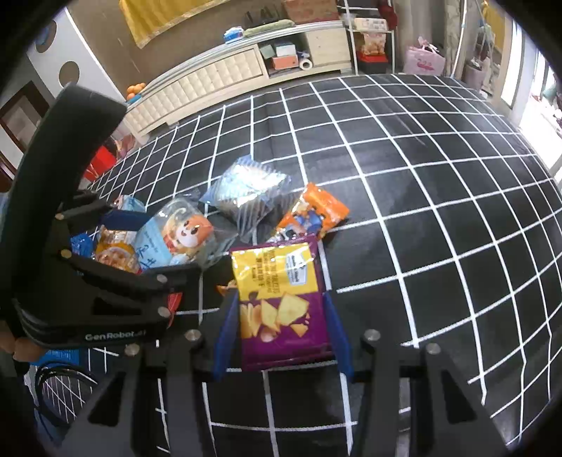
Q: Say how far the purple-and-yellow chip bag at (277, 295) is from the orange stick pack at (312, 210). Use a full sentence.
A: A straight line from the purple-and-yellow chip bag at (277, 295) to the orange stick pack at (312, 210) would be 6.6 centimetres long.
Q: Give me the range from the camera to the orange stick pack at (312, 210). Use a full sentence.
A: The photo places the orange stick pack at (312, 210) at a depth of 15.0 centimetres.
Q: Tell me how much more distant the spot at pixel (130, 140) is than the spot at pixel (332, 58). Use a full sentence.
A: The depth offset of the spot at pixel (130, 140) relative to the spot at pixel (332, 58) is 51.3 centimetres.
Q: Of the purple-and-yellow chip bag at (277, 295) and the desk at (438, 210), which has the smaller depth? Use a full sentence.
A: Out of the purple-and-yellow chip bag at (277, 295) and the desk at (438, 210), closest to the camera is the purple-and-yellow chip bag.
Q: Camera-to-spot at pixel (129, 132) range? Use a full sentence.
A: In camera coordinates, the spot at pixel (129, 132) has a depth of 155.8 centimetres.
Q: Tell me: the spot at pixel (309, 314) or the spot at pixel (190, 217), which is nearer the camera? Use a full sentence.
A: Looking at the spot at pixel (309, 314) and the spot at pixel (190, 217), the camera sits closer to the spot at pixel (309, 314).
